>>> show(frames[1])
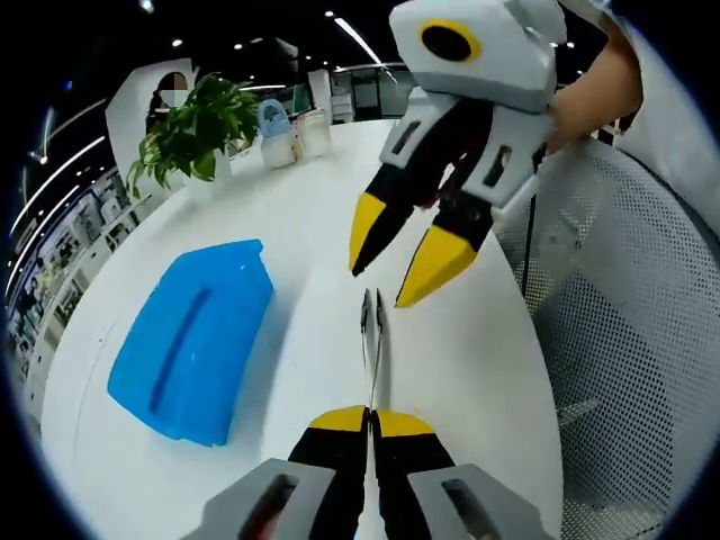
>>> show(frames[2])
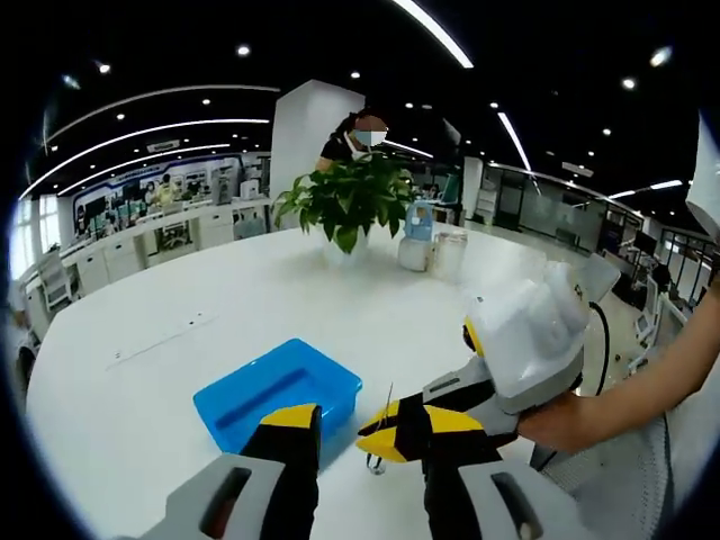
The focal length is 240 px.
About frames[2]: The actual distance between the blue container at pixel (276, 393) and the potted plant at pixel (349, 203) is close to 42.0 cm.
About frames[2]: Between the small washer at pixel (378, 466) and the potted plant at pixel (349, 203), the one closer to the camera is the small washer.
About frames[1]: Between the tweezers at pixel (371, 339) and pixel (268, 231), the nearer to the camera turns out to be the tweezers at pixel (371, 339).
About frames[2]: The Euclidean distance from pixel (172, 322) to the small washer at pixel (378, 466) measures 48.7 cm.
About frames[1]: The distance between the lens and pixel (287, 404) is 13.9 cm.
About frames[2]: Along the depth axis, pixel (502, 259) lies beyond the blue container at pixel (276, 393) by 64.3 cm.
